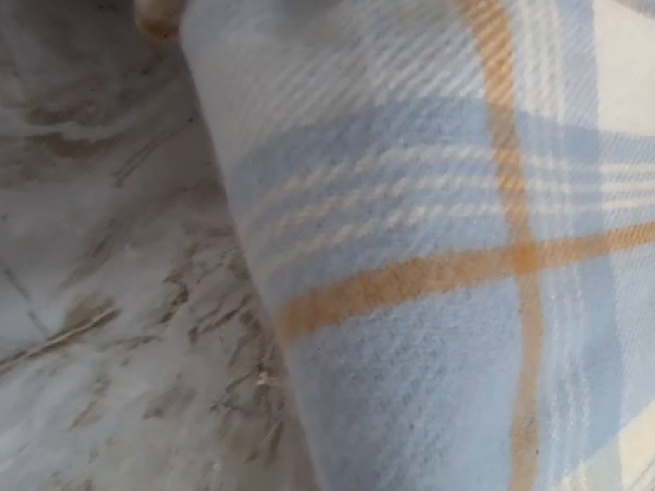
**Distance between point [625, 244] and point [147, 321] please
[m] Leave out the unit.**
0.181

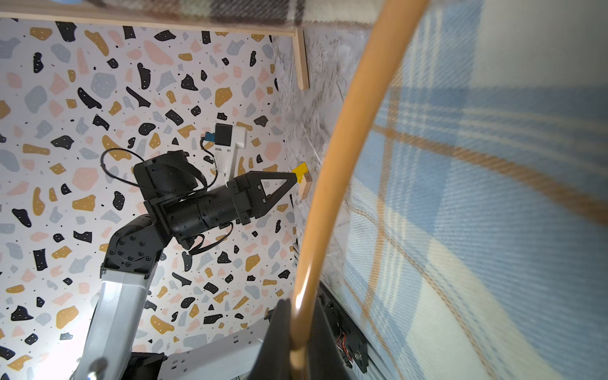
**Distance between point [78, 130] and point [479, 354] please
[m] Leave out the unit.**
0.840

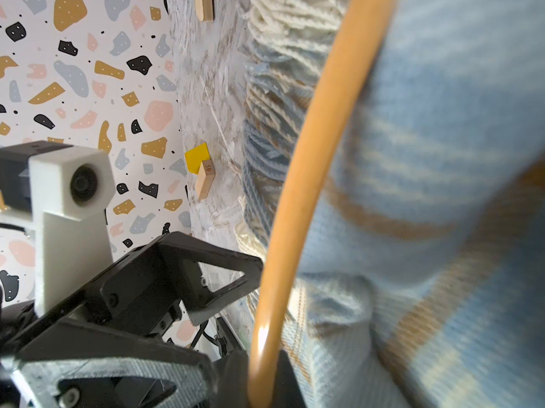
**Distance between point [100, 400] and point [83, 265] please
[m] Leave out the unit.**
0.063

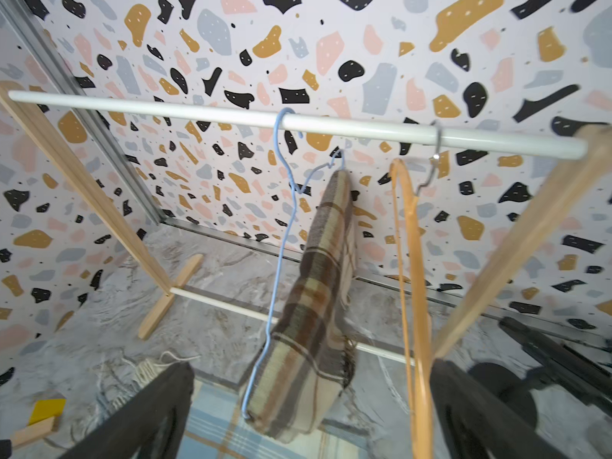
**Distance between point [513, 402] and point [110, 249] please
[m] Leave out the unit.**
0.998

